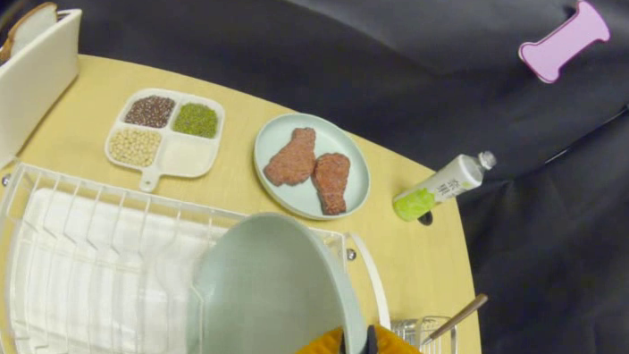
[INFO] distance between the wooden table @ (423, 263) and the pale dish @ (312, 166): 0.291 m.
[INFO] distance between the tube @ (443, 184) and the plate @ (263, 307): 0.355 m.
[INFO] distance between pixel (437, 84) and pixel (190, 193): 0.553 m.
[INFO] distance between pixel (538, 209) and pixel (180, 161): 0.986 m.
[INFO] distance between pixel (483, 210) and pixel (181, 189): 0.976 m.
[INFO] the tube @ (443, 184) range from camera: 0.432 m.
